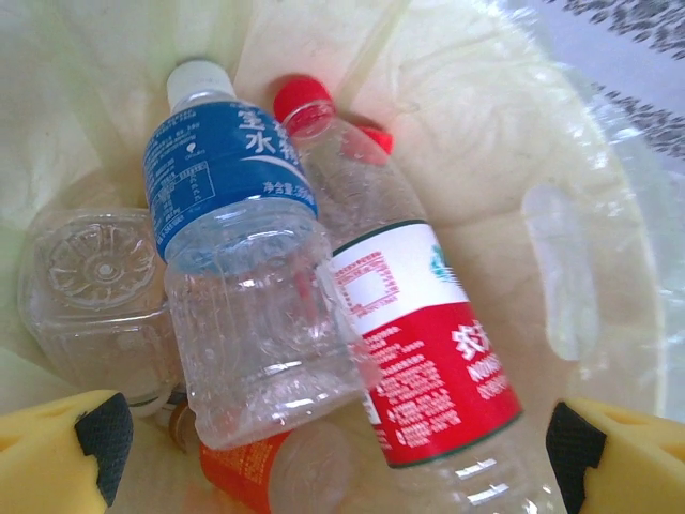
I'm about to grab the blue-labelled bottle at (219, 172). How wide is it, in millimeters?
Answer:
56 millimeters
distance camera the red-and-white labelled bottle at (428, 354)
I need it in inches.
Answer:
6.4 inches
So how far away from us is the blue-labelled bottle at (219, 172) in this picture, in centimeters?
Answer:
14.5 centimeters
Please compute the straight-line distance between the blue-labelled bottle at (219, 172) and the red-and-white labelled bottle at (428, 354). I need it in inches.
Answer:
4.0 inches
